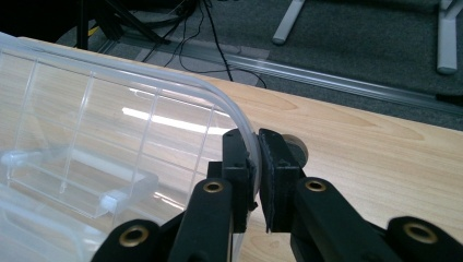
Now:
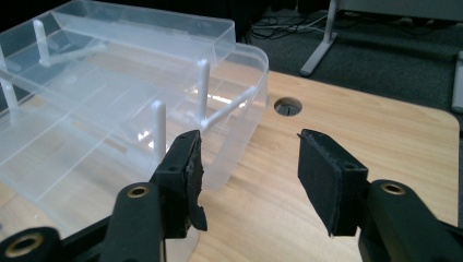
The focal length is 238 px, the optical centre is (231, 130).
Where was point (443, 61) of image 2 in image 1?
[425, 13]
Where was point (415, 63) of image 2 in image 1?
[396, 18]
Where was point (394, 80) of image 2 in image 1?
[376, 40]
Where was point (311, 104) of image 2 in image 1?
[321, 145]
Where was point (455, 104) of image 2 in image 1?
[442, 64]
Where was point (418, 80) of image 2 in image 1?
[401, 38]
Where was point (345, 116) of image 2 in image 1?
[377, 165]
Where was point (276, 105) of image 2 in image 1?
hidden
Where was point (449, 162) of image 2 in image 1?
out of view
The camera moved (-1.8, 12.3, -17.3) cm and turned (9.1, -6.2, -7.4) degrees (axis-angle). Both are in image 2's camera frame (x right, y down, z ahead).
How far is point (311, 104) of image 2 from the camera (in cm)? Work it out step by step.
Same point in image 1: (321, 145)
Lens distortion: small
Corrected for the turn = (321, 145) rotated by (-9.1, 6.2, 7.4) degrees = (349, 200)
Disparity in y = 200 − 104 = 96 px
Pixels from centre = 200 − 130 = 70 px
Depth = (focal length × move down − pixels from centre × move ahead) / disparity = (238 × 12.3 − 70 × (-17.3)) / 96 = (2927.4 − (-1211)) / 96 = 4138.4 / 96 = 43.1 cm
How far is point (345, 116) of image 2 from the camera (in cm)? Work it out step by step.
Same point in image 1: (377, 165)
Lens distortion: small
Corrected for the turn = (377, 165) rotated by (-9.1, 6.2, 7.4) degrees = (414, 232)
Disparity in y = 232 − 116 = 116 px
Pixels from centre = 232 − 130 = 102 px
Depth = (focal length × move down − pixels from centre × move ahead) / disparity = (238 × 12.3 − 102 × (-17.3)) / 116 = (2927.4 − (-1764.6)) / 116 = 4692 / 116 = 40.4 cm
